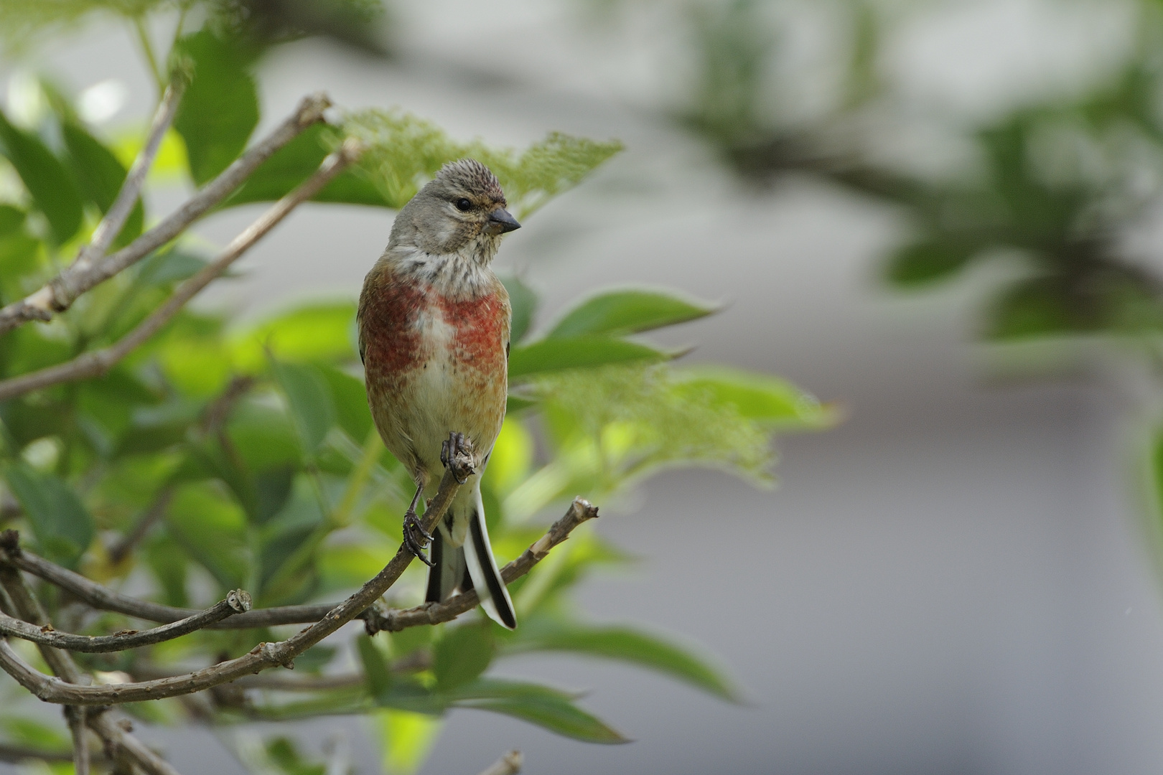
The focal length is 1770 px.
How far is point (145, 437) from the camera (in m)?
0.521
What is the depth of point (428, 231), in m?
0.494
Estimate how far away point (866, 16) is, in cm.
62.1
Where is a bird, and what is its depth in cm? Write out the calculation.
Position in the image: (444, 364)
Endpoints: (440, 168), (450, 594)
Apparent size = √((450 − 440)² + (594 − 168)²) = 426 px
Real size ≈ 11.4 cm
Depth = focal length × real size / apparent size = 1770 × 11.4 / 426 = 47.4 cm
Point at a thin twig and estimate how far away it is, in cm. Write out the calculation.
Position in the image: (299, 615)
Endpoints: (20, 568), (596, 512)
Apparent size = √((596 − 20)² + (568 − 512)²) = 579 px
Real size ≈ 13.6 cm
Depth = focal length × real size / apparent size = 1770 × 13.6 / 579 = 41.6 cm
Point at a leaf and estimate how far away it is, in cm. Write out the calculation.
Position in the image: (627, 653)
Endpoints: (520, 632), (736, 690)
Apparent size = √((736 − 520)² + (690 − 632)²) = 224 px
Real size ≈ 7.2 cm
Depth = focal length × real size / apparent size = 1770 × 7.2 / 224 = 56.9 cm
